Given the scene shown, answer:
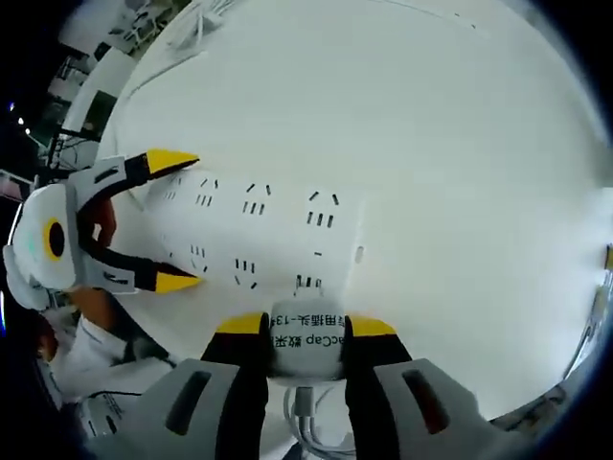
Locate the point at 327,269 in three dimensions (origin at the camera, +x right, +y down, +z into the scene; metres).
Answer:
(0.013, 0.025, 0.124)

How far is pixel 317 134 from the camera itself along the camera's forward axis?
0.496 ft

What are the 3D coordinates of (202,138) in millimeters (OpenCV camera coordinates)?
(-108, -94, 176)

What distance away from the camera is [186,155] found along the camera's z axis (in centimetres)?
14.7

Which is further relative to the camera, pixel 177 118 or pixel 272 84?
pixel 177 118

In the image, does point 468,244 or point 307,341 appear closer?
point 307,341

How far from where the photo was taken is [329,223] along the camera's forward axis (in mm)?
123

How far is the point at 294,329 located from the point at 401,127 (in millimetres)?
162

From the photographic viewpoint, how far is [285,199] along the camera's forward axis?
0.130m

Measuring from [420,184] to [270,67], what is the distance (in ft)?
0.608

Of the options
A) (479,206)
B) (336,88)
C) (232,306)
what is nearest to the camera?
(479,206)

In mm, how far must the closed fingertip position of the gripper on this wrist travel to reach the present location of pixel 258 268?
53

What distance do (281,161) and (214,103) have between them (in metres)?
0.117

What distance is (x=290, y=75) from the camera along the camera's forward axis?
0.155m

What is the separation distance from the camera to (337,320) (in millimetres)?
95

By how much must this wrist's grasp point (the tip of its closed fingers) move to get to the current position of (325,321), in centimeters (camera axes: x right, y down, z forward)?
(-0.2, -0.9, -3.4)

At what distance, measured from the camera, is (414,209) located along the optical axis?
0.449ft

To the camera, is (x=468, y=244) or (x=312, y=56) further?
(x=312, y=56)

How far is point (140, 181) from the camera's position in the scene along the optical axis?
12.7 cm

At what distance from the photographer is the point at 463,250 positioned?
0.128 m

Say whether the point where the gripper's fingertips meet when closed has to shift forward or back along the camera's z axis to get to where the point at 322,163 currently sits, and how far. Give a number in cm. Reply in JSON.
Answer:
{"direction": "forward", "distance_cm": 2.3}

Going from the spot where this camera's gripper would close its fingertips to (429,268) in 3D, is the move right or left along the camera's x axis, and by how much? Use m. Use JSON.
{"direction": "right", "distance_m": 0.085}

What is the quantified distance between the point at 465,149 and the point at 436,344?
17.5 centimetres

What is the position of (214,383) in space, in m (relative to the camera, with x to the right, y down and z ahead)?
(-0.030, 0.050, 0.046)

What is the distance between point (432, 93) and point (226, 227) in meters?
0.213

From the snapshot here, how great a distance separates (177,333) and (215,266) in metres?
0.145

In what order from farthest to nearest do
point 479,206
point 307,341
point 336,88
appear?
point 336,88
point 479,206
point 307,341
